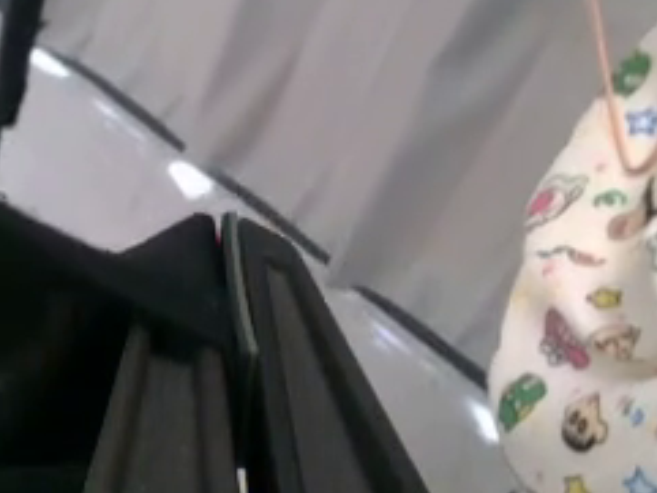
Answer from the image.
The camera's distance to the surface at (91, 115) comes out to 1.92 m.
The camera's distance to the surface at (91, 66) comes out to 2.00 m.
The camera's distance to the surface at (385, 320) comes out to 1.81 m.
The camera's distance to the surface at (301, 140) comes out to 1.80 m.
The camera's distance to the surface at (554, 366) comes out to 0.71 m.
